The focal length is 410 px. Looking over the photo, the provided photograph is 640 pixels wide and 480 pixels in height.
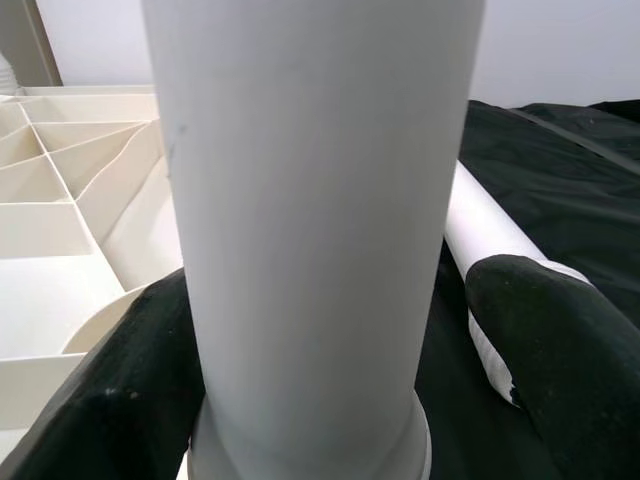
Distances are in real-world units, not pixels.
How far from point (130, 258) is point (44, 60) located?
39.4 cm

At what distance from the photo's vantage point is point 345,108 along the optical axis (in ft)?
0.14

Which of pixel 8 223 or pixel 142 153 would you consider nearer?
pixel 8 223

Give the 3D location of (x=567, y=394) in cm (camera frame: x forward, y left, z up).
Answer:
(6.4, -4.0, -2.6)

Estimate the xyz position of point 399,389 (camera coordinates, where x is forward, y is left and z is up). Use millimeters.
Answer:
(63, -13, -25)

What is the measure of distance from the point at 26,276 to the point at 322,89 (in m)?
0.21

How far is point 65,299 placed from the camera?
17.8 cm

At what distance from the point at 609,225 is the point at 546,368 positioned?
25.5cm

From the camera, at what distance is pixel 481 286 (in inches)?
3.50

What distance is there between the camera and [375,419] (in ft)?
0.20

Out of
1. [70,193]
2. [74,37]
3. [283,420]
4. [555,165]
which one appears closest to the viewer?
[283,420]

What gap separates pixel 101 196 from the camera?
0.790 feet

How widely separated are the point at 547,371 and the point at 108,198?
0.819 ft

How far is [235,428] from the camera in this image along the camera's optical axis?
63 mm

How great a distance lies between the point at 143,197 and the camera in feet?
0.87

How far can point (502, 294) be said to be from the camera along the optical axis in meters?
0.08

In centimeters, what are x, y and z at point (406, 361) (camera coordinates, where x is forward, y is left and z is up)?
(6.3, -1.4, -2.0)

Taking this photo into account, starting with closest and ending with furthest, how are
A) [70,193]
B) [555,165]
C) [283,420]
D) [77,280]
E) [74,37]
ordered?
1. [283,420]
2. [77,280]
3. [70,193]
4. [555,165]
5. [74,37]

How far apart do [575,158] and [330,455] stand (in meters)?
0.41

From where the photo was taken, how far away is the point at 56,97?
1.423ft

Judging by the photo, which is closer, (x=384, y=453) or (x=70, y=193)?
(x=384, y=453)

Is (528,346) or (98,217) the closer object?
(528,346)

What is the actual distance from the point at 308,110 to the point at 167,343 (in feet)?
0.14
